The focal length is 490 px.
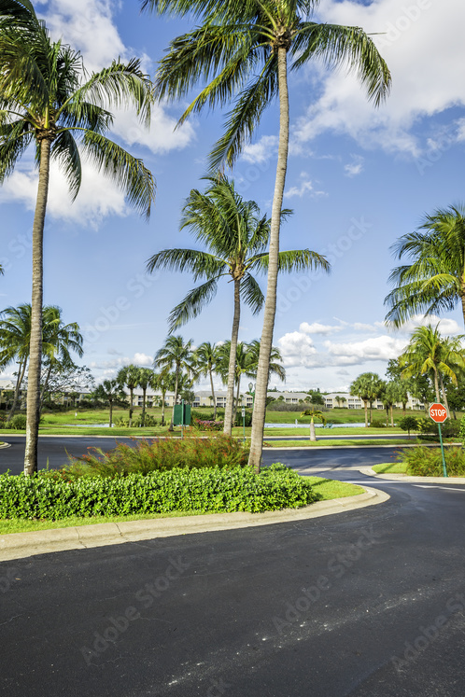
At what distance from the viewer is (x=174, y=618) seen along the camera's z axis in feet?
15.3

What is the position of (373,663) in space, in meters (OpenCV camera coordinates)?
(1.06, 2.38, 4.04)

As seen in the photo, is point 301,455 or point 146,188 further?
point 301,455

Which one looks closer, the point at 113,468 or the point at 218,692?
the point at 218,692

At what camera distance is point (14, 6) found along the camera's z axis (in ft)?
30.6

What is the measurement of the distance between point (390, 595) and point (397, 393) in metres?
70.3

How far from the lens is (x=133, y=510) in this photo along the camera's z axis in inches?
336

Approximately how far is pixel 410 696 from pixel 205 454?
725 cm

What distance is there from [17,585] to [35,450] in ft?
14.6

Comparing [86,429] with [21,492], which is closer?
[21,492]

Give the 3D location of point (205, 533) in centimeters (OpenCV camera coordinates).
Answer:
(-42, 277, 770)

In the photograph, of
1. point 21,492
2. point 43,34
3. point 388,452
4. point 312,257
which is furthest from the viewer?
point 388,452

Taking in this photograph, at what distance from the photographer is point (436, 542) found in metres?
7.90

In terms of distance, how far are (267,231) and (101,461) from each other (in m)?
11.3

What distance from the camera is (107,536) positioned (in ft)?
23.5

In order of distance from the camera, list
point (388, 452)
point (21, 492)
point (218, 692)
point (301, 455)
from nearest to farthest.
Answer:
1. point (218, 692)
2. point (21, 492)
3. point (301, 455)
4. point (388, 452)

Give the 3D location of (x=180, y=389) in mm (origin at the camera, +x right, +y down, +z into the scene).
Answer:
(-6747, 5173, 63807)

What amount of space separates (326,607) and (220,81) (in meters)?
11.0

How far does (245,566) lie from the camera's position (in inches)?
242

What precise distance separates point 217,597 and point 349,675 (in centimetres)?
166

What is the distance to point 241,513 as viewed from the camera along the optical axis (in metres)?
8.92

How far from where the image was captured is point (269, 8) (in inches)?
414

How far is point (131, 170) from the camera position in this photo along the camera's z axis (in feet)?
36.5
